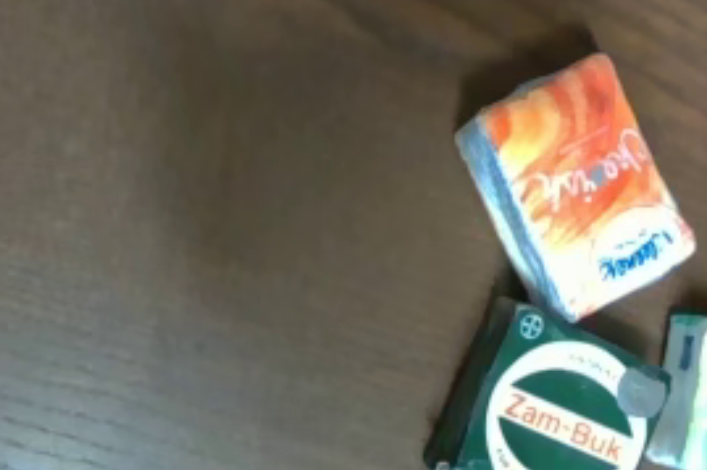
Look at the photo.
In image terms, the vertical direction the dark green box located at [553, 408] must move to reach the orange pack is up.
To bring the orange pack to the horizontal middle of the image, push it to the left.
